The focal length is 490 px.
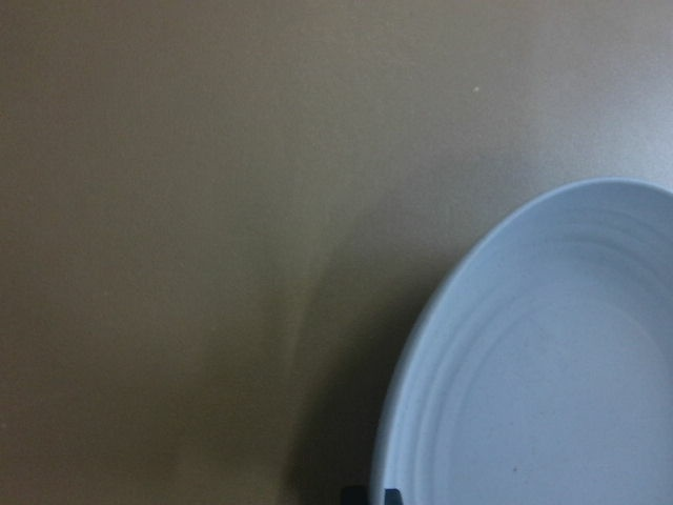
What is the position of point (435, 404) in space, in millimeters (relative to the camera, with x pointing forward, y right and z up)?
(176, 35, -54)

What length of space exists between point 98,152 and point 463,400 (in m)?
0.151

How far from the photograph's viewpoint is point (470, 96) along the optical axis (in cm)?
21.3

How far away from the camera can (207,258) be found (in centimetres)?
15.7

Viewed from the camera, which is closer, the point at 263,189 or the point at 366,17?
the point at 263,189

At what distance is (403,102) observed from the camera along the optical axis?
0.198 m

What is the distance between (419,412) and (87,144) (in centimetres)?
13.9

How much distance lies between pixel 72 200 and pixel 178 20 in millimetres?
71

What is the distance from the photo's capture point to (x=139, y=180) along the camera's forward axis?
15.2 cm

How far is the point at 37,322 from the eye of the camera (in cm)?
13.5

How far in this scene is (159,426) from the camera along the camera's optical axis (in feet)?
0.470

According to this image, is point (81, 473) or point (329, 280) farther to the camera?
point (329, 280)

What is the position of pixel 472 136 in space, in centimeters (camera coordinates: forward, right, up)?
(21.0, 5.8, 5.1)

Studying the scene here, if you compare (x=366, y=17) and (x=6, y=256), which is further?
(x=366, y=17)

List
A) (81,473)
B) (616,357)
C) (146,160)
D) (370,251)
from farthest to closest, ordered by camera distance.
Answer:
1. (616,357)
2. (370,251)
3. (146,160)
4. (81,473)

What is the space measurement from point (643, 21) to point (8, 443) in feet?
1.153

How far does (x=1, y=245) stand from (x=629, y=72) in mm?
298

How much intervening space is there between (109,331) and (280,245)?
59 mm

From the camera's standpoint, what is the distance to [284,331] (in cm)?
16.2

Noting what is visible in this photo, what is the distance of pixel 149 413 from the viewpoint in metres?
0.143

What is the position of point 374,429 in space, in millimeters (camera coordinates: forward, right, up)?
(170, 13, -61)

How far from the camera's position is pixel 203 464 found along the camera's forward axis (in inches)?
5.77

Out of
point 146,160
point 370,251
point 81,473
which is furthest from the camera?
point 370,251
